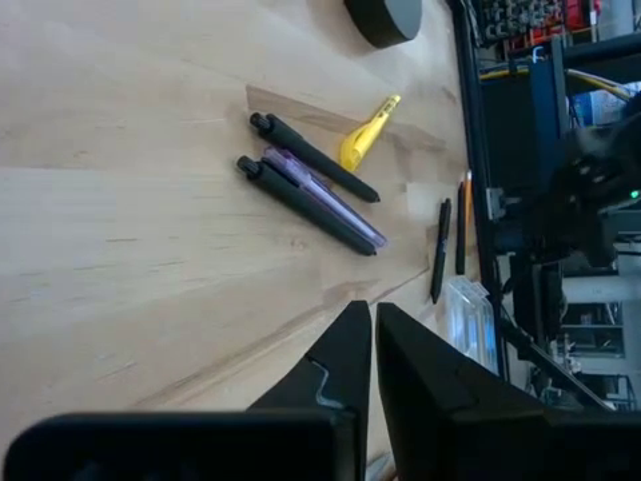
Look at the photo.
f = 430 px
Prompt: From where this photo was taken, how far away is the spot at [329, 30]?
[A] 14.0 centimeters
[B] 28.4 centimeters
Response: B

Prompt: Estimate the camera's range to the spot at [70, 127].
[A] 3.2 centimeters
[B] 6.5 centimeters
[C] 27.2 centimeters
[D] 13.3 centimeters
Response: D

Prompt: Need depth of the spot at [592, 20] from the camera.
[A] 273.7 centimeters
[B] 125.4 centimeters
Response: A

